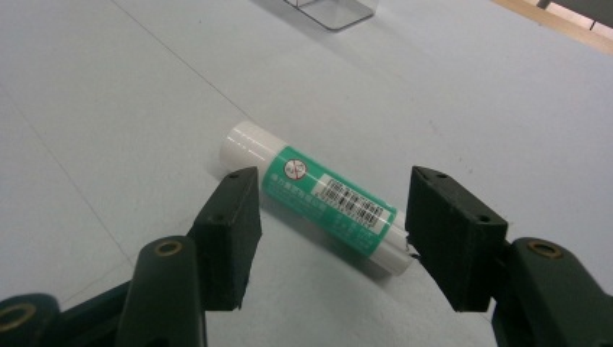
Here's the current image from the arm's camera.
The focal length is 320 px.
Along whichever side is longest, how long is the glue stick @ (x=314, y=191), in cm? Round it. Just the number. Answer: 9
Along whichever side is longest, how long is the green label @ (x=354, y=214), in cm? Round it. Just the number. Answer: 6
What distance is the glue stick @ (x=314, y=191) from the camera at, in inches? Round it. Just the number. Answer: 5
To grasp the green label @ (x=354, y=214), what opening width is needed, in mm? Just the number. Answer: 22
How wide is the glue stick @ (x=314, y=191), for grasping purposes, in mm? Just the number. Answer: 23
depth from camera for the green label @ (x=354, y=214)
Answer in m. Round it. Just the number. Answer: 0.13
